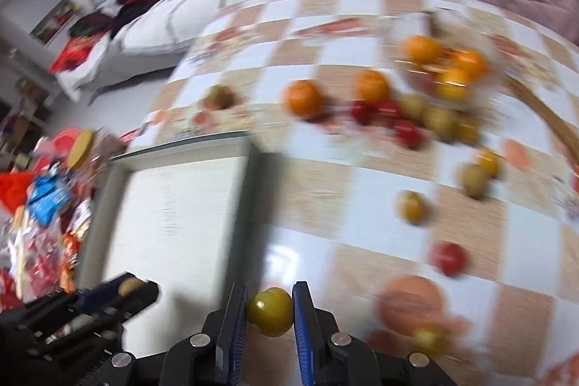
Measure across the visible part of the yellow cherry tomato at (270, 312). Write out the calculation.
True span ≈ 2.2 cm
Opposite edges: (270, 287), (270, 337)
Span in pixels = 337 - 287 = 50 px
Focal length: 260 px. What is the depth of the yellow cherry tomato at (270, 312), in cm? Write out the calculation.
Depth = focal length · true span / span in pixels = 260 · 2.2 / 50 = 11.4 cm
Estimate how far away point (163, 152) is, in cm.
26.1
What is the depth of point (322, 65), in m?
0.247
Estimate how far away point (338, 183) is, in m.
0.200
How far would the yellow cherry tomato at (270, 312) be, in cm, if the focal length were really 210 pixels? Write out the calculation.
Depth = focal length · true span / span in pixels = 210 · 2.2 / 50 = 9.2 cm
